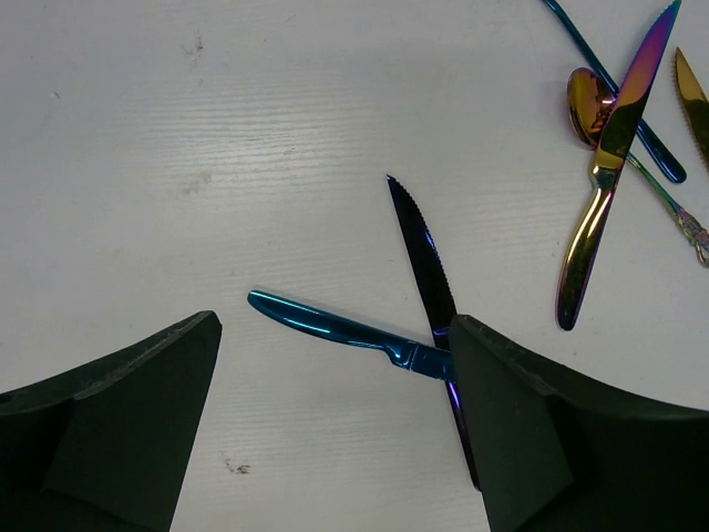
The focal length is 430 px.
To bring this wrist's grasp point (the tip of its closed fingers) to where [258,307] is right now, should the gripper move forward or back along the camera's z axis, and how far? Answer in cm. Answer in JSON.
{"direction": "forward", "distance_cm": 12.6}

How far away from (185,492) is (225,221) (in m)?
0.181

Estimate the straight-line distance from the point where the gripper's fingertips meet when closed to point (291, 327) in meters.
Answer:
0.134

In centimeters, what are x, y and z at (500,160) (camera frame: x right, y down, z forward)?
(9.6, -7.2, 27.6)

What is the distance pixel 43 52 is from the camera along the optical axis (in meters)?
0.269

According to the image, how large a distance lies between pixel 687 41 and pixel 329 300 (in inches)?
11.09

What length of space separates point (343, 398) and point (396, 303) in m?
0.071

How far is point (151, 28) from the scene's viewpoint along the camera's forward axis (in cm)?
26.9

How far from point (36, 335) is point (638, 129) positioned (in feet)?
1.352

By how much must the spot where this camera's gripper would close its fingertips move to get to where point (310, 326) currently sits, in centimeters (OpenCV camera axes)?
(-2.0, 1.7, 12.7)

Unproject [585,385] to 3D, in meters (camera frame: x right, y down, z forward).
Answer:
(0.046, 0.022, 0.085)

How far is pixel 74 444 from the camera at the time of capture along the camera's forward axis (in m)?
0.073

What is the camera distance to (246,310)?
0.279 metres

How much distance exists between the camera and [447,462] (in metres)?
0.285

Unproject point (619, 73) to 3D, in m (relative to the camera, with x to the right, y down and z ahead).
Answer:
(0.173, -0.127, 0.274)

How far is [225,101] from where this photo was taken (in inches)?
10.71

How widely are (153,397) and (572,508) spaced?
90mm

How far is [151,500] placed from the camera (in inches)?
3.97

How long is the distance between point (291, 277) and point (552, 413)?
0.216 meters

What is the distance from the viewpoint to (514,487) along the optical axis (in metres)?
0.094

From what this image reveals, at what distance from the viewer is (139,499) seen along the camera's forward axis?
0.095 meters

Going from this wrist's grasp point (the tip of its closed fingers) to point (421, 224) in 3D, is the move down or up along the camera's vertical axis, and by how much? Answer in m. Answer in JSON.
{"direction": "up", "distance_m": 0.048}
